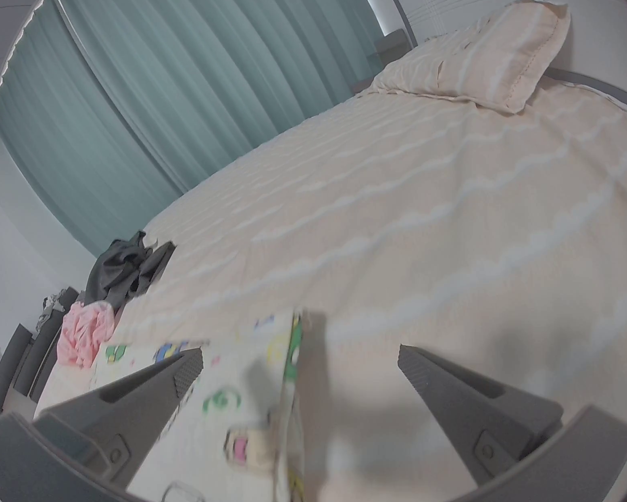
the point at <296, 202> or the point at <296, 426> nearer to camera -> The nearer one is the point at <296, 426>.
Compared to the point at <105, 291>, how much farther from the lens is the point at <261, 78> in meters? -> I'd say 0.642 meters.
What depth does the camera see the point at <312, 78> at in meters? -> Maybe 1.058 meters.
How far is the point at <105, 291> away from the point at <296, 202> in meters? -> Around 0.530 meters, point to point.
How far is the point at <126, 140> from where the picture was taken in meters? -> Depth: 1.050 meters.
